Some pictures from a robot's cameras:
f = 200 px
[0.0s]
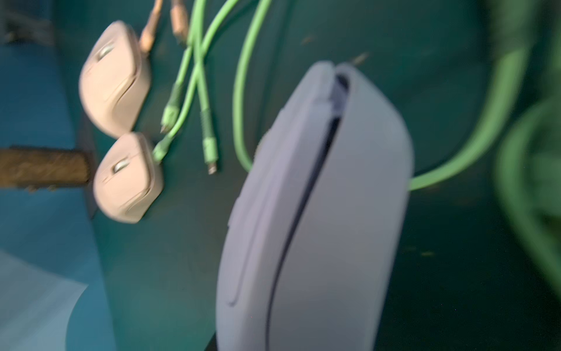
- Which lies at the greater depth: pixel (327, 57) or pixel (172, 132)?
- Farther: pixel (172, 132)
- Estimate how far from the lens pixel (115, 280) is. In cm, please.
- Depth: 34.6cm.
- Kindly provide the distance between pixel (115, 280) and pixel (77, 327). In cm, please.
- ~14.5cm
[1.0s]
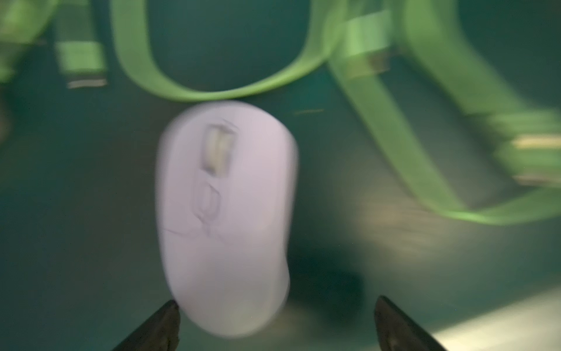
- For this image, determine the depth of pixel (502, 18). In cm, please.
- Looks like 8.9cm.
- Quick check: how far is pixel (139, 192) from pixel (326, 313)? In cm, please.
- About 12.9cm.
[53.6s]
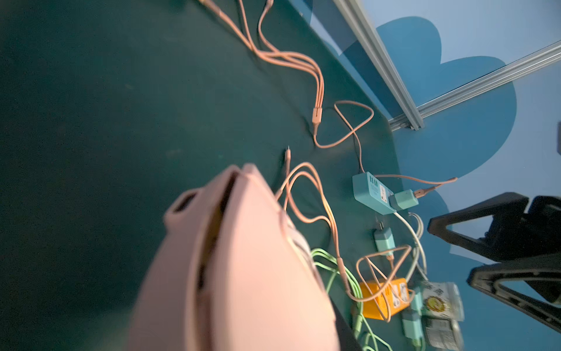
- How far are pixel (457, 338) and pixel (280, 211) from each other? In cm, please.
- Estimated: 68.7cm.
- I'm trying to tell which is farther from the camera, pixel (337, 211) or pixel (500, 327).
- Pixel (500, 327), I'd say.
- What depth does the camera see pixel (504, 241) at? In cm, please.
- I'd say 17.4cm.
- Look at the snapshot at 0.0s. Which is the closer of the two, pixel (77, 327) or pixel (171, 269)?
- Pixel (171, 269) is closer.
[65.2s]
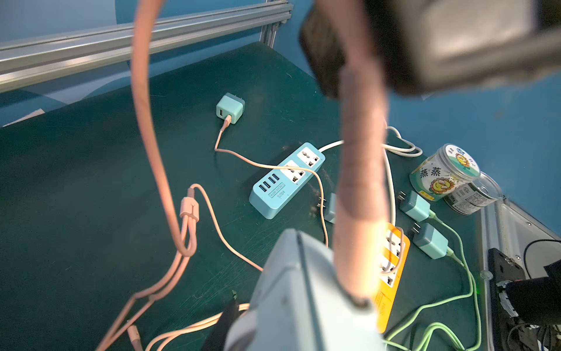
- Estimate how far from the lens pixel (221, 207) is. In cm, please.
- Its depth is about 28.4cm.
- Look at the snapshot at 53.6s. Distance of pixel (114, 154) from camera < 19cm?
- yes
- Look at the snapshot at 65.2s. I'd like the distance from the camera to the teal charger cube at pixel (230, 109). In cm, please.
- 35.4cm or so.
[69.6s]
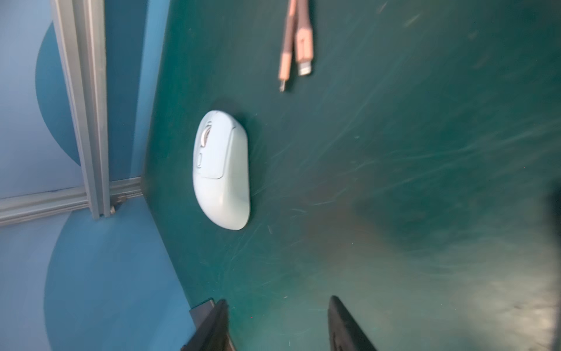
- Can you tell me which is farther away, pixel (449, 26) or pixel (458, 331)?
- Pixel (458, 331), I'd say.
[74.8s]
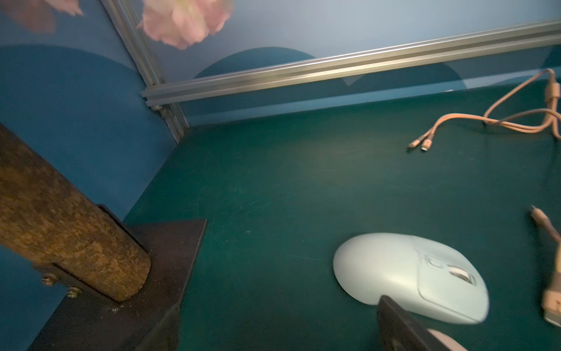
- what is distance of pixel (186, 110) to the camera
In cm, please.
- Approximately 46.5cm.
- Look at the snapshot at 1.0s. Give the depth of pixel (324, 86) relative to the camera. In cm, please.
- Maybe 10.1cm.
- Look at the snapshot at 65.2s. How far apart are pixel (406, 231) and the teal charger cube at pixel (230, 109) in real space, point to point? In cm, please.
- They're about 38.5cm apart.
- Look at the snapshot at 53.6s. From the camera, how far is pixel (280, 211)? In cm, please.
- Depth: 7.8cm.
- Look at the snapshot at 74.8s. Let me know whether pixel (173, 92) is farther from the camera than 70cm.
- no
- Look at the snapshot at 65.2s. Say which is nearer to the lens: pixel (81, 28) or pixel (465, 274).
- Pixel (81, 28), by the look of it.
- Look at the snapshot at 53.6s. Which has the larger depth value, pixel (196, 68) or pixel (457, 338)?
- Pixel (457, 338) is deeper.
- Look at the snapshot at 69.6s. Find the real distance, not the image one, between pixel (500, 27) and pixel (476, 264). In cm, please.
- About 8.9cm apart.
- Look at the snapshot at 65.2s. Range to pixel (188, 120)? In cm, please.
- I'd estimate 34.9cm.
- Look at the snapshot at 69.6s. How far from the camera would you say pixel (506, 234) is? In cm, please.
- The camera is 8.2cm from pixel (506, 234).
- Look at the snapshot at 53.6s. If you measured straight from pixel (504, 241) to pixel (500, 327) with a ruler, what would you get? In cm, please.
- Around 63.4cm, point to point.
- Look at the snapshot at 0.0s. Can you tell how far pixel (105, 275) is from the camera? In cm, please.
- That's 38.6cm.
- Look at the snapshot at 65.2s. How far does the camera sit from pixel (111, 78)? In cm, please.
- Estimated at 32.3cm.
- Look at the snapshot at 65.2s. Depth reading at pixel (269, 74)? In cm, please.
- 49.4cm from the camera.
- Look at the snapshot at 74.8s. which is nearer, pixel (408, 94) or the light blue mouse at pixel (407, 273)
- The light blue mouse at pixel (407, 273), I think.
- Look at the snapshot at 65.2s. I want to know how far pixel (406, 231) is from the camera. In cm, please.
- Close to 36.3cm.
